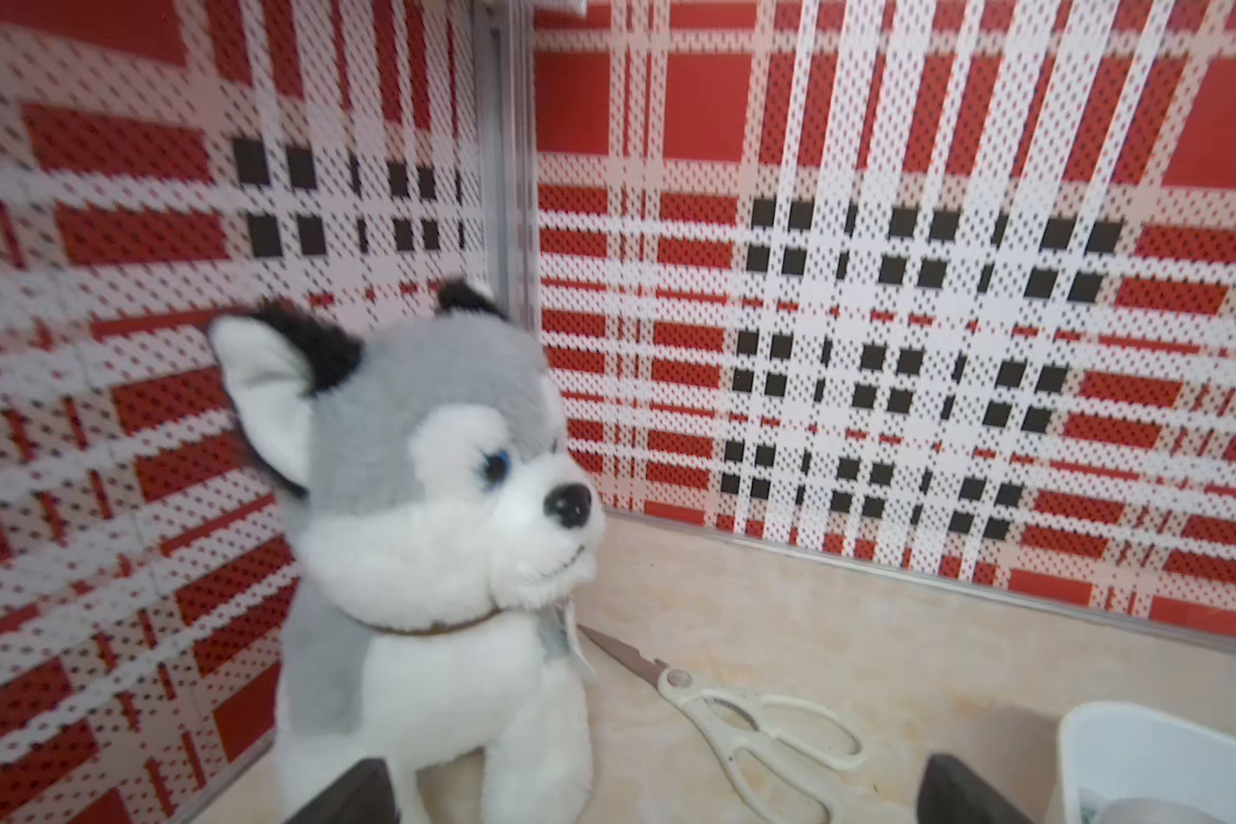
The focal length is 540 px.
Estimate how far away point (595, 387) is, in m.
0.552
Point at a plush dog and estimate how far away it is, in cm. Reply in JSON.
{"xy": [406, 428], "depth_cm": 16.5}
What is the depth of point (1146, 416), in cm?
43.9
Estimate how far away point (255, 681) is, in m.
0.337
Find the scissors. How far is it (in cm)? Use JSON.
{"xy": [690, 693], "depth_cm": 33.4}
